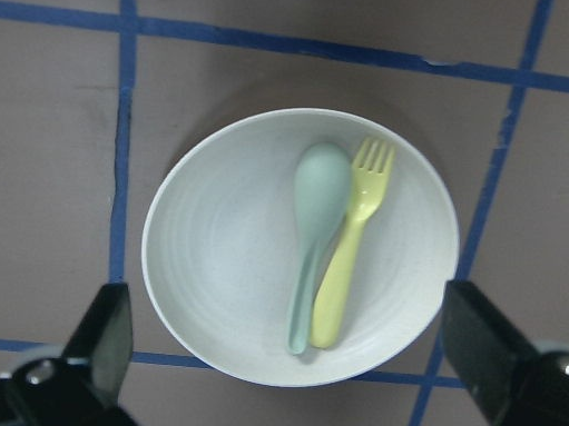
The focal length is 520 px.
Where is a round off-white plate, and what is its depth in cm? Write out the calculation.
Position in the image: (221, 259)
Endpoints: (143, 246), (458, 246)
Apparent size = 458 - 143 = 315 px
Actual size ≈ 19.9 cm
Depth = focal length × actual size / apparent size = 520 × 19.9 / 315 = 32.9 cm
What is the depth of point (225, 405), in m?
0.403
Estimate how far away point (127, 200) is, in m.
0.338
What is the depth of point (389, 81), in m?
0.318
